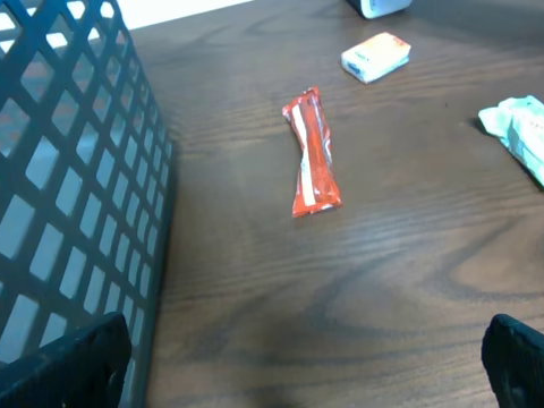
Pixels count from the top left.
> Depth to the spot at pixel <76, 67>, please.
About 8.7 inches.
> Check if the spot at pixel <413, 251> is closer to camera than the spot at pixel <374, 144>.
Yes.
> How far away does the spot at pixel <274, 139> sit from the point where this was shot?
About 16.7 inches.
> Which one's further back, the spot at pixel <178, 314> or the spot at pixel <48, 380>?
The spot at pixel <178, 314>.
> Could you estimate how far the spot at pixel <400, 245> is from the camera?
About 12.7 inches.
